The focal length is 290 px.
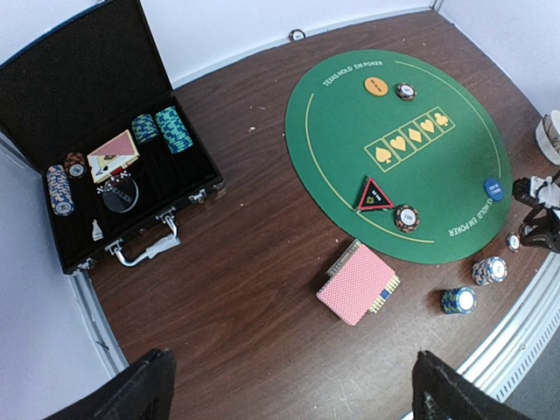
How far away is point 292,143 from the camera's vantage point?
482 mm

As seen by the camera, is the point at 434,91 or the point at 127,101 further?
the point at 434,91

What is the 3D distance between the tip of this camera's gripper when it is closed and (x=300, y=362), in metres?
0.317

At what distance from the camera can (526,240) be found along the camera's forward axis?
1.286 ft

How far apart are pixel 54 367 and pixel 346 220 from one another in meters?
0.478

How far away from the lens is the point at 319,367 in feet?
1.225

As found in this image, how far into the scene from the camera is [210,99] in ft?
1.671

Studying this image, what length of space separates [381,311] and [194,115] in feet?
1.494

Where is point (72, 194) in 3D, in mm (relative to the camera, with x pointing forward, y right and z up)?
(413, -371, 42)

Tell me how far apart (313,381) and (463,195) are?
40.5cm

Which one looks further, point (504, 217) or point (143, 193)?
point (504, 217)

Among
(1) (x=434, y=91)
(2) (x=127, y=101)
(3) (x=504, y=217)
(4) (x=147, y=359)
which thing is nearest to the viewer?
(4) (x=147, y=359)

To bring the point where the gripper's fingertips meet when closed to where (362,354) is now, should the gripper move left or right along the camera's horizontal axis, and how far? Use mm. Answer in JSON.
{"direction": "right", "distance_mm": 106}

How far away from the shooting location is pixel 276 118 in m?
0.500

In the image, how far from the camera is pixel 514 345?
0.384m

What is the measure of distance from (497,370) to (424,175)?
0.372 metres

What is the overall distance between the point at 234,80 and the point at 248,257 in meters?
0.349

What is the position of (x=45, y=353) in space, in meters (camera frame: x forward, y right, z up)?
(0.274, -0.323, -0.179)

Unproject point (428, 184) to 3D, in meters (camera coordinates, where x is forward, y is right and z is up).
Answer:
(0.473, 0.246, 0.061)

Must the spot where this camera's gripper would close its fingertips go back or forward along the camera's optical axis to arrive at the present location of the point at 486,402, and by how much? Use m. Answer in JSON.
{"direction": "back", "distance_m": 0.038}

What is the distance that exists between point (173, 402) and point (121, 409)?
371 millimetres

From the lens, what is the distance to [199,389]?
35.3 cm

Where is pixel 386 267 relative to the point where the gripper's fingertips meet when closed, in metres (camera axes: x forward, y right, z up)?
(0.294, 0.135, -0.013)

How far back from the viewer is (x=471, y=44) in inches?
25.46

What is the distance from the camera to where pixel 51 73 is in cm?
30.9

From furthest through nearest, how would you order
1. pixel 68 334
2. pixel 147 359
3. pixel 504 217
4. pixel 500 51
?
pixel 500 51
pixel 504 217
pixel 68 334
pixel 147 359
